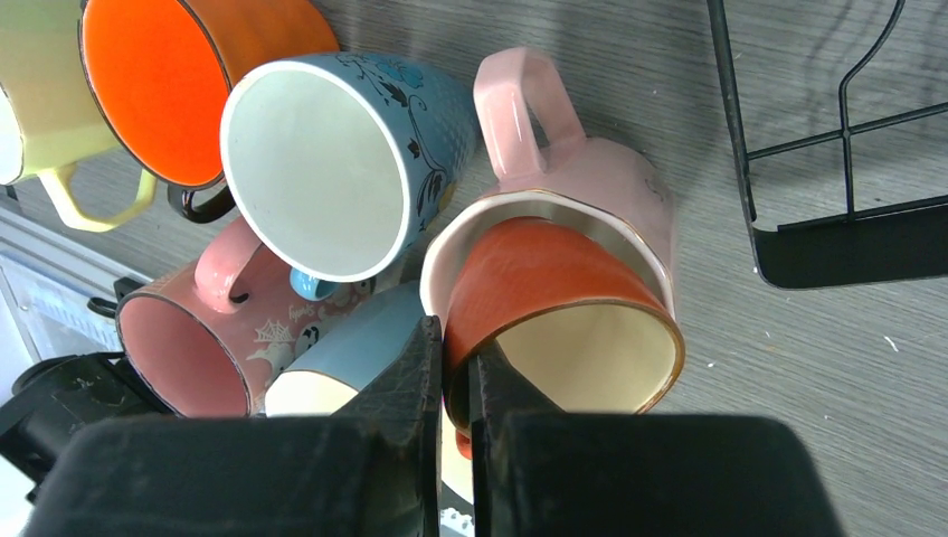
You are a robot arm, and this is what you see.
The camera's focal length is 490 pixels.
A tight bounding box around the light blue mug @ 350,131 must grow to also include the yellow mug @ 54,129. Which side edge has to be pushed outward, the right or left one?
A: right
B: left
B
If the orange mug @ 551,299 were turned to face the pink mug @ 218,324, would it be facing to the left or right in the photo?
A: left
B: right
A
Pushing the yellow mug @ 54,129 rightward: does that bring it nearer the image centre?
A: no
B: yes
B
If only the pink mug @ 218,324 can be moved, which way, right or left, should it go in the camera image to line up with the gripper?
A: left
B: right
B
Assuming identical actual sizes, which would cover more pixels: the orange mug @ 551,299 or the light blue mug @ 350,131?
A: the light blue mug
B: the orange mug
B
